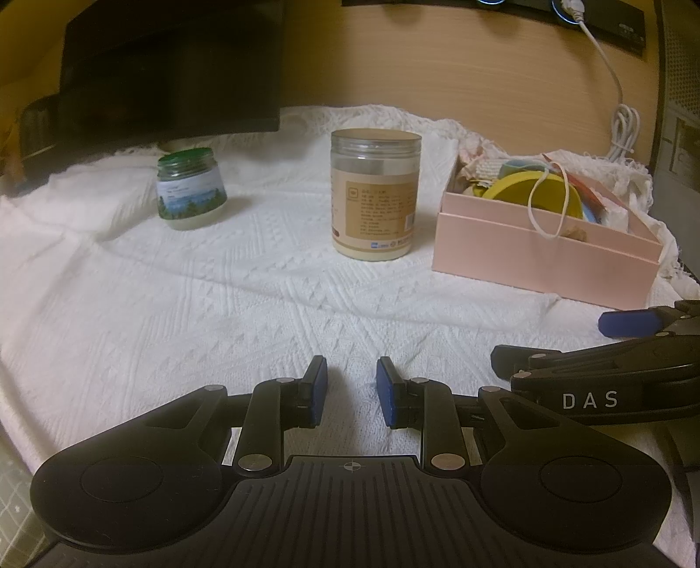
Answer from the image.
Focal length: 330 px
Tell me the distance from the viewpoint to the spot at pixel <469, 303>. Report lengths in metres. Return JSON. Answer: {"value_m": 0.236}
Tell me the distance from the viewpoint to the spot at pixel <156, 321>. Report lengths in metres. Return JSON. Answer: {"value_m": 0.210}
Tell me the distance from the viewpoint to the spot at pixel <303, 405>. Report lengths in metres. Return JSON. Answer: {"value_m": 0.098}
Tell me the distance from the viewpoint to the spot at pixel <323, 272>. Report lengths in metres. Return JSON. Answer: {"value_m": 0.262}
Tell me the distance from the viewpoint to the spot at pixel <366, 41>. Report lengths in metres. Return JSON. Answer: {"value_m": 0.394}
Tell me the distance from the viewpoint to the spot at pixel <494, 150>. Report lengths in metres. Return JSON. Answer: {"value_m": 0.410}
